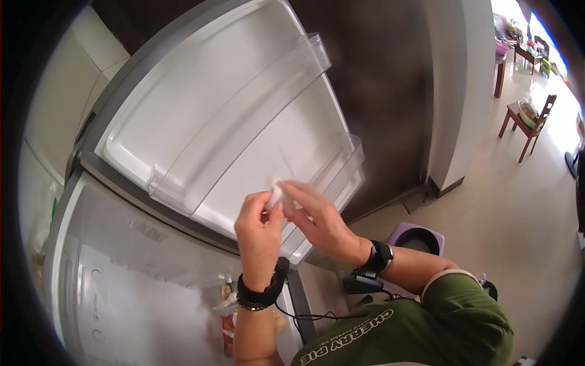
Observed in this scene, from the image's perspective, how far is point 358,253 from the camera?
10.13 inches

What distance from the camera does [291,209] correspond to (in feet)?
0.895

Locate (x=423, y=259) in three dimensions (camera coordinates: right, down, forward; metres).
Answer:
(0.202, 0.118, 0.258)

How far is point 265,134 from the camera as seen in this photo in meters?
0.375

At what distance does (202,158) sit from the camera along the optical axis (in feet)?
0.927

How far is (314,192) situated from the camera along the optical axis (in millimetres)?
282

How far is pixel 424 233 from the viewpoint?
2.581 ft

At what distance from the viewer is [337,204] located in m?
0.712

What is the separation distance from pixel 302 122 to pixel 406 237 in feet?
2.364

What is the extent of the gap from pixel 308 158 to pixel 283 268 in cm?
30.3

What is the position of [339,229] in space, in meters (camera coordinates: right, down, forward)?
(0.049, 0.054, 0.256)

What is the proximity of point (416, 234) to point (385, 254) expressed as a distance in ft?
2.295

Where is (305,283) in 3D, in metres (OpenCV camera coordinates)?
(0.003, 0.372, 0.692)

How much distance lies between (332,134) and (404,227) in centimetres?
60.0

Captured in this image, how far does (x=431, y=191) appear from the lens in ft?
3.837

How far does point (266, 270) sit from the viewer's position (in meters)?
0.227
